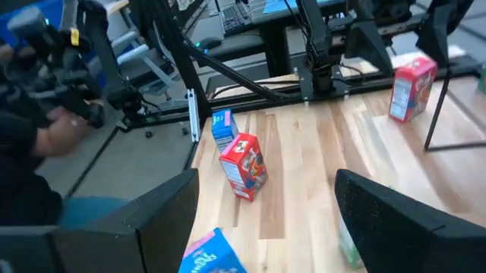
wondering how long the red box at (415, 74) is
0.138m

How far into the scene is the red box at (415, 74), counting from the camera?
0.486m

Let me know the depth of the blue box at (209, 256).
0.310m

